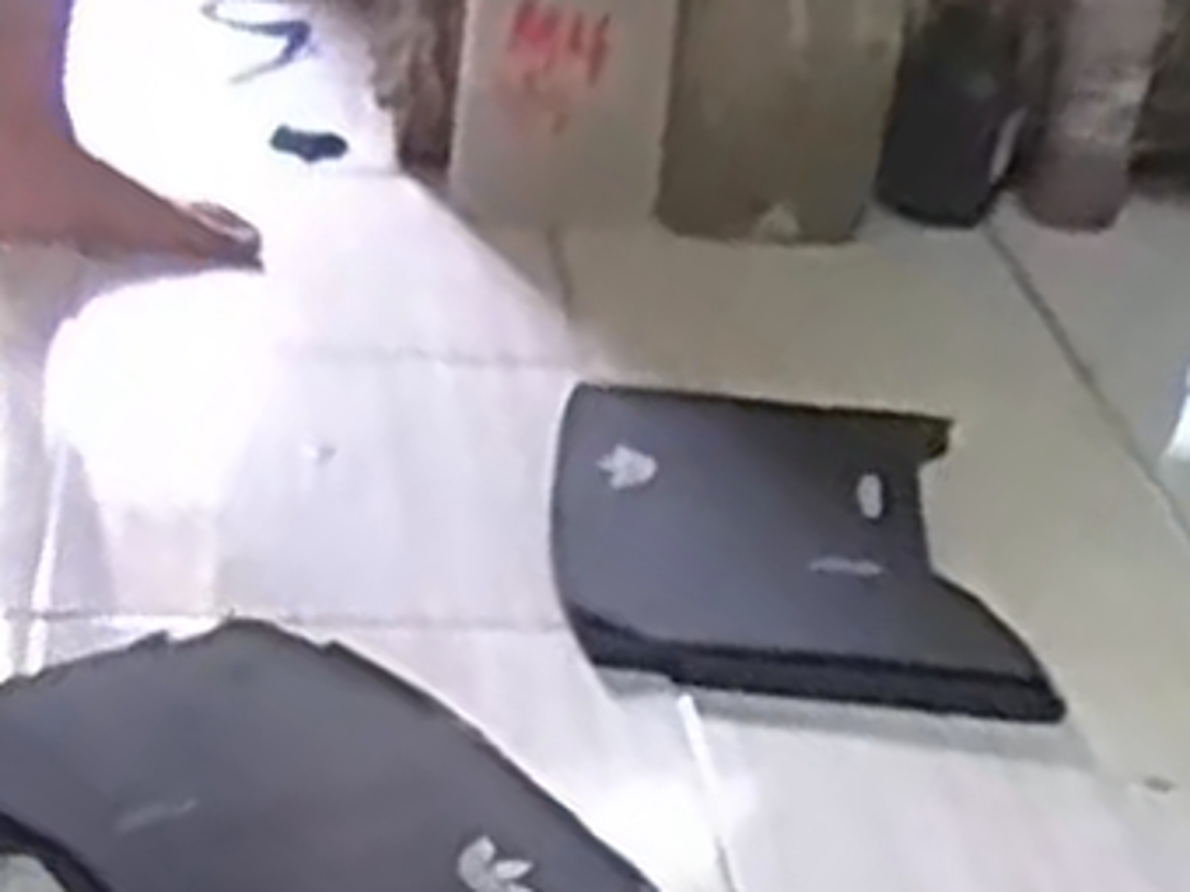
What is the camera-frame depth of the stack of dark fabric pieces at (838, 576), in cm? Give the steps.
Edges: (559, 605), (1036, 655)
Actual size parallel to the image plane ≈ 32.3 cm
Size in pixels = √((1036 - 559)² + (655 - 605)²) = 480 px
Focal length ≈ 2510 px
Depth = focal length · actual size / size in pixels = 2510 · 32.3 / 480 = 168.9 cm
